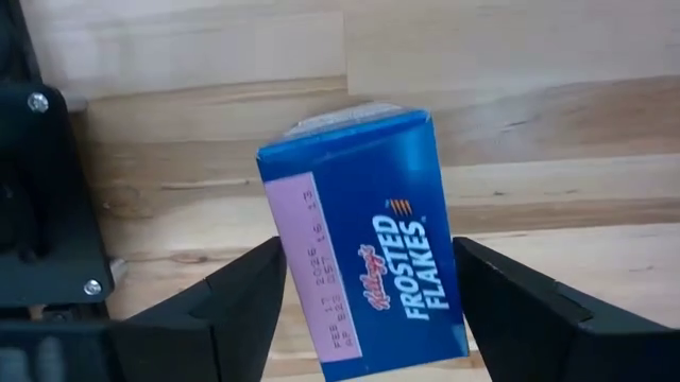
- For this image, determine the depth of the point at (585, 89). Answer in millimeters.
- Roughly 194 mm.
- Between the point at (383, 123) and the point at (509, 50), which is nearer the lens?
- The point at (383, 123).
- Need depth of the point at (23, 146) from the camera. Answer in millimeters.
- Roughly 178 mm.
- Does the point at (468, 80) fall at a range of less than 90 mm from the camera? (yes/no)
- No.
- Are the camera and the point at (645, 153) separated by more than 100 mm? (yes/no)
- Yes.
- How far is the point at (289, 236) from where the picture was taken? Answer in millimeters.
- Roughly 89 mm.
